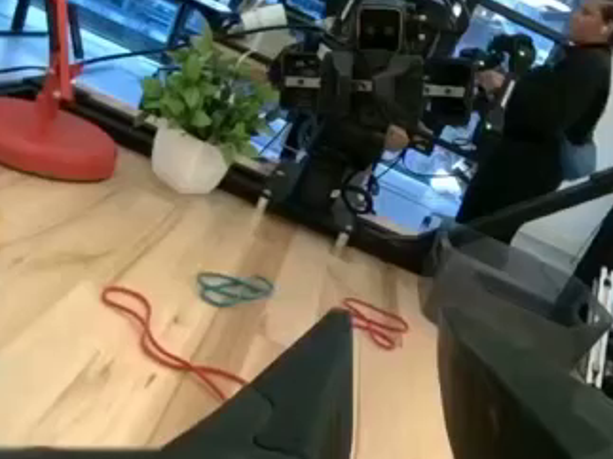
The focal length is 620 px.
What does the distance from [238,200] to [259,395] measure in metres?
0.690

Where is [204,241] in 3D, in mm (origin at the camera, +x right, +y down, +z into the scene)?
(-99, 12, 606)

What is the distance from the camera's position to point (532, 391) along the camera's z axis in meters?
0.071

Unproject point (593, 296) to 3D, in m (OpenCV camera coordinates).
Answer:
(0.338, 0.080, 0.702)

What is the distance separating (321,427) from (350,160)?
2.307ft

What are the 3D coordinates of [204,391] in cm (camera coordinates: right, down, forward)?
(-6.5, 10.4, 39.9)

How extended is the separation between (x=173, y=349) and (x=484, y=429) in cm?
37.2

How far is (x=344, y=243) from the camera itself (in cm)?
75.9

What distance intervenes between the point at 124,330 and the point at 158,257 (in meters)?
0.124

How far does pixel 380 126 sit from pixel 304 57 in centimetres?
15.4

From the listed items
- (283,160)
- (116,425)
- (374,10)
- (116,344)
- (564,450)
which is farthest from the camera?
(283,160)

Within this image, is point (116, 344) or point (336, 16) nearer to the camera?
point (116, 344)

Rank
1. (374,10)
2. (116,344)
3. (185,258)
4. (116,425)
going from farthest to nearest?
(374,10), (185,258), (116,344), (116,425)

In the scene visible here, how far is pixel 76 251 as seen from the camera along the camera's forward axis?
0.496 meters

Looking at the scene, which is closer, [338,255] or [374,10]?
[374,10]

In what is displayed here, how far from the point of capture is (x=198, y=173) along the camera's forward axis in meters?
0.690

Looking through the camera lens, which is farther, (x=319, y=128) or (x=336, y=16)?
(x=319, y=128)

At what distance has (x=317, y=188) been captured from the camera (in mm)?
765

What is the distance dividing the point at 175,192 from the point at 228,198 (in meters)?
0.076

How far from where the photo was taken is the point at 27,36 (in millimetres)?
4596

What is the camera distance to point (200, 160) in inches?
26.61

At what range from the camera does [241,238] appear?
25.80 inches

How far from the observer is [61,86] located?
0.628 meters
